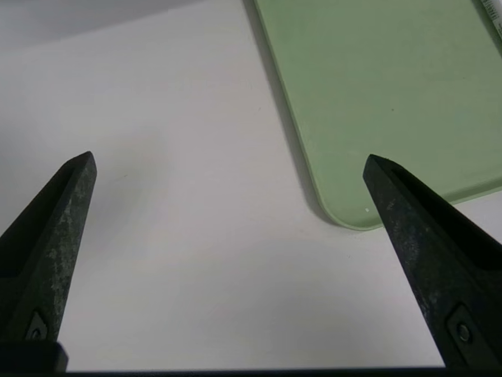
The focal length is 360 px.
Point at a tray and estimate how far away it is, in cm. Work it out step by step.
Location: (349, 84)
Endpoints: (288, 109), (501, 41)
Apparent size = √((501 − 288)² + (109 − 41)²) = 224 px
Real size ≈ 19.8 cm
Depth = focal length × real size ÷ apparent size = 360 × 19.8 ÷ 224 = 31.8 cm
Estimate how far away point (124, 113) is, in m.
0.304
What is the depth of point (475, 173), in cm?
29.7
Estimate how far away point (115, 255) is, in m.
0.291
